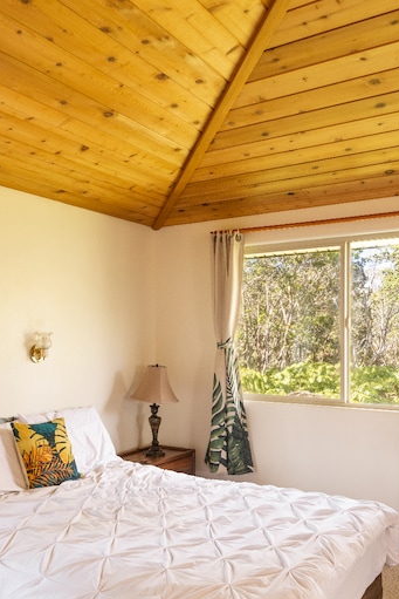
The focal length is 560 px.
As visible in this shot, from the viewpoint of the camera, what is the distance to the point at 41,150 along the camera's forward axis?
3351 millimetres

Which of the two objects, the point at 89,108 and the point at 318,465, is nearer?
the point at 89,108

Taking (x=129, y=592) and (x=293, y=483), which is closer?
(x=129, y=592)

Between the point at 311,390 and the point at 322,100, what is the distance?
1994 mm

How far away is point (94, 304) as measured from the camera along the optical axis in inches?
167

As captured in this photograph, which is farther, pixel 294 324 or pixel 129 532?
pixel 294 324

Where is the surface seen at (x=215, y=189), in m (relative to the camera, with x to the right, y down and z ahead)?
(0.11, -0.78, 4.26)

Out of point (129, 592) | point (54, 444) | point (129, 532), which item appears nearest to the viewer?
point (129, 592)

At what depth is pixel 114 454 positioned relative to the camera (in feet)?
11.9

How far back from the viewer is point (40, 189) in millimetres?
3770

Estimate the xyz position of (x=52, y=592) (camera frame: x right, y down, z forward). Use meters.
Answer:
(-0.49, 0.98, 1.75)

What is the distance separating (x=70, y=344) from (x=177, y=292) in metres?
1.14

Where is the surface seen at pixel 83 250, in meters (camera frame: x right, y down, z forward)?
(-0.86, -0.35, 4.18)

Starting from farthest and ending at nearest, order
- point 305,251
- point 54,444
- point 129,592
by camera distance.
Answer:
point 305,251
point 54,444
point 129,592

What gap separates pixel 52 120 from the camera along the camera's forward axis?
314 cm

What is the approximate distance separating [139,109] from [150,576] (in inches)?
97.8

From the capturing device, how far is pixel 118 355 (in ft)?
14.6

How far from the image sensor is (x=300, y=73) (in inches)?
125

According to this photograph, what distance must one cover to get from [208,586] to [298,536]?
61 centimetres

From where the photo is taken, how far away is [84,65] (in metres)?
2.84

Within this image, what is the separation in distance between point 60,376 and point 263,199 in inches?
77.3

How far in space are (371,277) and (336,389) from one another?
2.73 ft

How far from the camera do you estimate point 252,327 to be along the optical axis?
451cm
